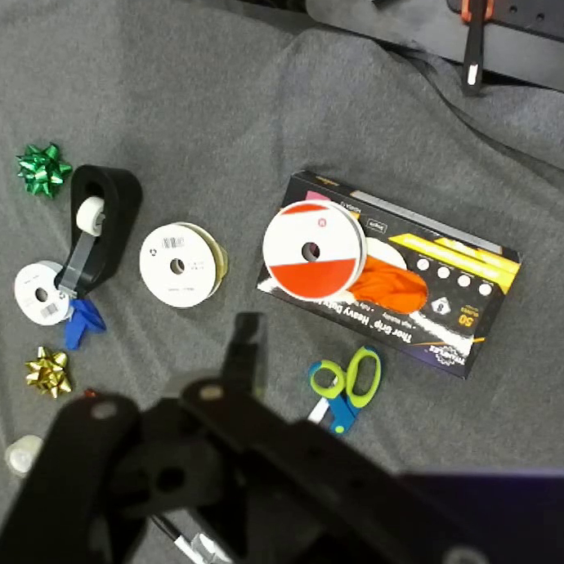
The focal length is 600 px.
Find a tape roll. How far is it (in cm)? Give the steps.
Pixel: (43, 303)
Endpoints: (33, 263), (49, 325)
Size in the image = √((49 - 33)² + (325 - 263)²) = 64 px
Real size ≈ 8.6 cm
Distance = focal length · real size / size in the image = 600 · 8.6 / 64 = 80.6 cm
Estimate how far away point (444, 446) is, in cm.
69.9
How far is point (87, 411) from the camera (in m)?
0.104
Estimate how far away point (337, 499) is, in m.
0.081
